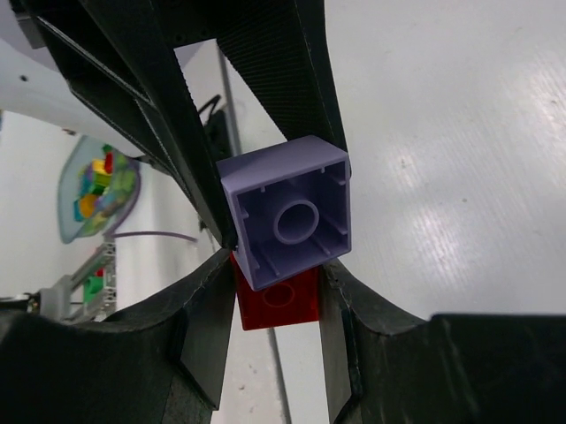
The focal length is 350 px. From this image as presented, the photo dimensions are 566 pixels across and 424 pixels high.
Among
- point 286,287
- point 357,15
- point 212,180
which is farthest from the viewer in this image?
point 357,15

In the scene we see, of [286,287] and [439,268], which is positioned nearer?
[286,287]

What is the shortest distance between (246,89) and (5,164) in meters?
1.90

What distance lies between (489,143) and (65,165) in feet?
3.44

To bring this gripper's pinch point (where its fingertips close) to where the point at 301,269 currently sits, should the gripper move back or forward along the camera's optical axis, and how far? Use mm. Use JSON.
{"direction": "back", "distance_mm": 44}

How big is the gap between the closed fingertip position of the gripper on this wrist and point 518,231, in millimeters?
235

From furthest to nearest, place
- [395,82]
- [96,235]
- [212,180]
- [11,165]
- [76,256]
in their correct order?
[11,165] → [76,256] → [96,235] → [395,82] → [212,180]

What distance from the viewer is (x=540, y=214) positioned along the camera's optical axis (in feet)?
0.90

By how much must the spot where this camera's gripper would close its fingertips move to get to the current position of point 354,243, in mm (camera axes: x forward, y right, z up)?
(244, 78, -19)

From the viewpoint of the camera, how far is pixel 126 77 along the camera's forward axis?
0.09 metres

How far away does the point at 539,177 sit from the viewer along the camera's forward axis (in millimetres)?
278

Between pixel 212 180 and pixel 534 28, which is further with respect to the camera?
pixel 534 28

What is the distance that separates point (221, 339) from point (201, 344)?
2.6 cm

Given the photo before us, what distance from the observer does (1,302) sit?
2.907ft

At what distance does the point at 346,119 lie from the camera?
0.43 metres

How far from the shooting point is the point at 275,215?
0.10 metres

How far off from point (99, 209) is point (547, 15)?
2.988 ft

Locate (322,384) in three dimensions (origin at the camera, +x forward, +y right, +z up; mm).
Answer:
(390, 36, -197)

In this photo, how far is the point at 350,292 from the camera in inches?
3.64

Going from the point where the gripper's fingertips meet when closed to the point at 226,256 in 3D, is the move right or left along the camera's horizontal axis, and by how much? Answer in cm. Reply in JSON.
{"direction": "left", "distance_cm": 1.8}

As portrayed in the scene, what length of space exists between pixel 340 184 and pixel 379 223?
28.8 centimetres

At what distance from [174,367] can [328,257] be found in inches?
2.18

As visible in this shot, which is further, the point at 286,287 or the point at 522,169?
the point at 522,169

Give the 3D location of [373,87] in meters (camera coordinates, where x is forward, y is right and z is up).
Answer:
(0.410, 0.099, 0.145)

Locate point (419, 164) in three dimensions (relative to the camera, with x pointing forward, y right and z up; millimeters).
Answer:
(354, 132, 47)

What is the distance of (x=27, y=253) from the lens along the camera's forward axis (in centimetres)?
130.6

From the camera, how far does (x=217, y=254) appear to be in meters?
0.13
